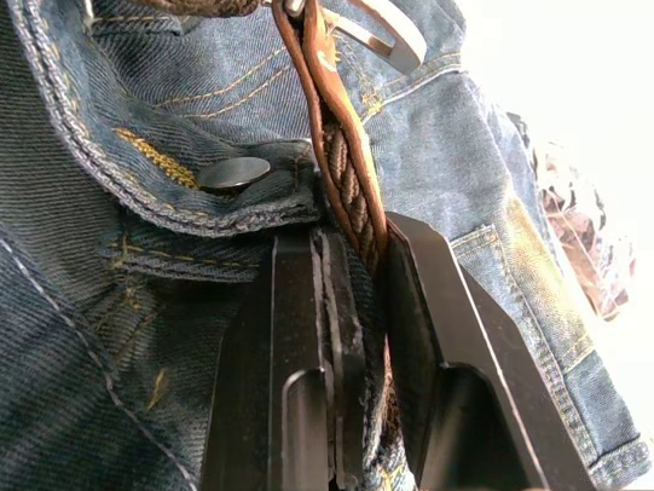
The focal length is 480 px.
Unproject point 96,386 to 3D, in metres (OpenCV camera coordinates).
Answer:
(-0.041, 0.025, 0.082)

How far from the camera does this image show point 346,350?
65 millimetres

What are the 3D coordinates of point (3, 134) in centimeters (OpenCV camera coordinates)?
(-6.0, -2.1, 8.5)

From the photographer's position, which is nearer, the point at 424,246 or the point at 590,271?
the point at 424,246

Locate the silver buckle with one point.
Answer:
(343,10)

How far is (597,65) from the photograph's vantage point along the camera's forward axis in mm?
548

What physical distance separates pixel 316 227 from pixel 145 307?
0.04 meters

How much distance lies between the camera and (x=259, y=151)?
0.11 metres

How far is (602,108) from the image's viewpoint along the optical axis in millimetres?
561

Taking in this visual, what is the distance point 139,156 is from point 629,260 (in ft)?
1.84

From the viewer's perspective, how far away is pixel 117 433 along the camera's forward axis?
0.08 metres

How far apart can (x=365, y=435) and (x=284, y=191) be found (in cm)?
4.8

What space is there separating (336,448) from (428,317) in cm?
2.3

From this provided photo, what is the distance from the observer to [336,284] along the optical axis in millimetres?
75

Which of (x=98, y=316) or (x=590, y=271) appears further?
(x=590, y=271)

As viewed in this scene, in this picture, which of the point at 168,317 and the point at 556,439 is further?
the point at 168,317

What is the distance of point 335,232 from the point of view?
3.39 inches

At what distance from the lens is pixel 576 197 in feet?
1.57
